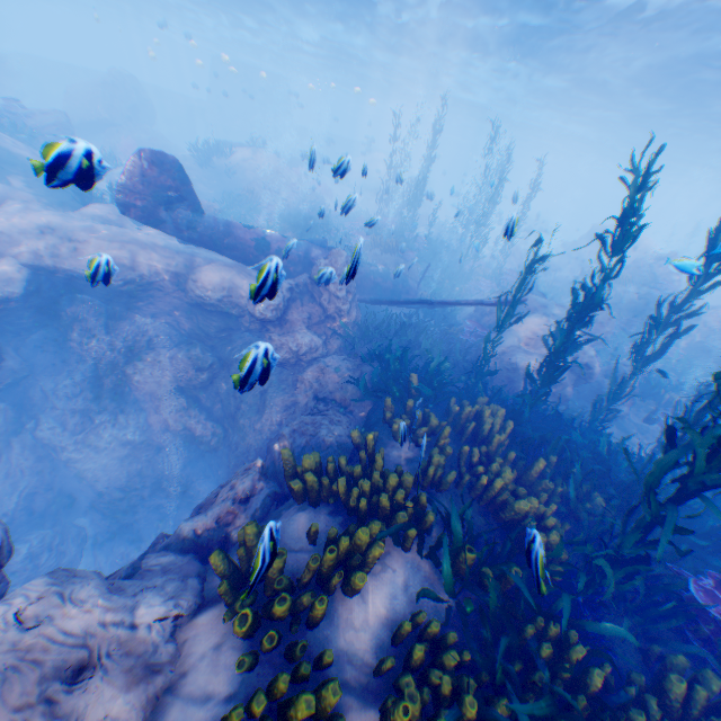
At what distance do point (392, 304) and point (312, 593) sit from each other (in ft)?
30.2

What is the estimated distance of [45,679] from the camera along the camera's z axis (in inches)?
114

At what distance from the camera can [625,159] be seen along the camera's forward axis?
4275cm

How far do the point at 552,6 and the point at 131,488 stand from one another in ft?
87.5

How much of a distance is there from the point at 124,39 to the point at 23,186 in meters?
85.3

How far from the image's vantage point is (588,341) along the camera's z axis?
784 cm

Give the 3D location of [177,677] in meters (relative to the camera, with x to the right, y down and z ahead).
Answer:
(-1.61, 2.79, 3.17)

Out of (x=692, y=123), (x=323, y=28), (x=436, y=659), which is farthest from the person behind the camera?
(x=323, y=28)

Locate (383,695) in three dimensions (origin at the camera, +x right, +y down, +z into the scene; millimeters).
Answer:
(218, 3163, 3402)

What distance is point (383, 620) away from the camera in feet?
12.8

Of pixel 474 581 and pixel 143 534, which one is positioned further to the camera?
pixel 143 534

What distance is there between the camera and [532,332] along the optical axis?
36.0 ft

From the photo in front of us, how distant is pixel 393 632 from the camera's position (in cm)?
383

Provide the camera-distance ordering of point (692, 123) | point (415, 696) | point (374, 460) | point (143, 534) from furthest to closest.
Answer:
point (692, 123) → point (143, 534) → point (374, 460) → point (415, 696)

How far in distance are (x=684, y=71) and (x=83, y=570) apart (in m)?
29.7

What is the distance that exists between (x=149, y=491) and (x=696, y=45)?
29503 mm

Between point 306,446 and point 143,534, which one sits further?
point 143,534

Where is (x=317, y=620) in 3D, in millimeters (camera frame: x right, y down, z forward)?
(-419, 2511, 3486)

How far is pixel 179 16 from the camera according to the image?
38094 mm

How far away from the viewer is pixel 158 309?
472 inches

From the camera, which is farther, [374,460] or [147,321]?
[147,321]

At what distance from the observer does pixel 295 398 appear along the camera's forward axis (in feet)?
32.6

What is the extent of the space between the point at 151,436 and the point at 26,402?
375 centimetres
